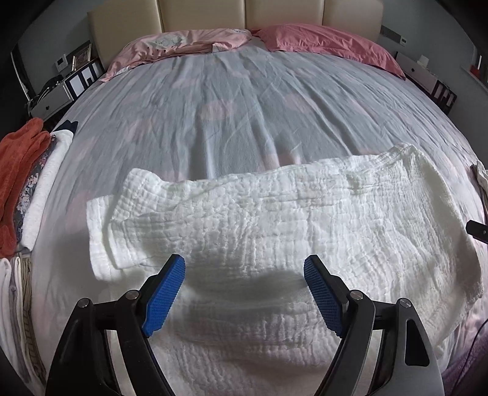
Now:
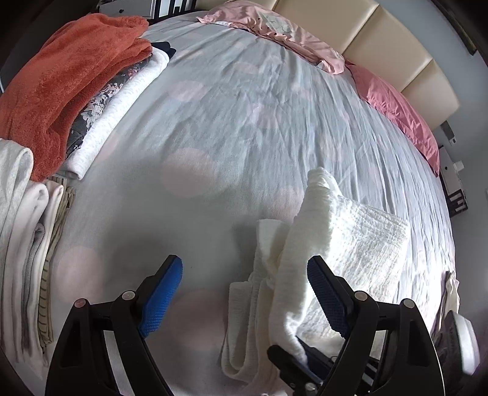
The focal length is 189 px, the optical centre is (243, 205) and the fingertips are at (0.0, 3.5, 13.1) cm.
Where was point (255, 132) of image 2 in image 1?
[129, 147]
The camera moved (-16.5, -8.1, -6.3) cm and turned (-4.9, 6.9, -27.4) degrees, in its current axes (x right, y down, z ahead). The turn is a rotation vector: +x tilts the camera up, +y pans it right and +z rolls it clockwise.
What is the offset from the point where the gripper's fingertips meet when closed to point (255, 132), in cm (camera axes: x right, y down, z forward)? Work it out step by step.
In image 1: (129, 147)
Lens distortion: too large to triangulate
Depth ≈ 28.4 cm
Right of the camera ≈ 1.8 cm
Down from the camera ≈ -11.7 cm
From the fingertips = (right, down, depth) − fingertips = (1.8, -11.7, 28.4) − (0.0, 3.5, 13.1) = (1.8, -15.2, 15.3) cm
Between the fingers? no
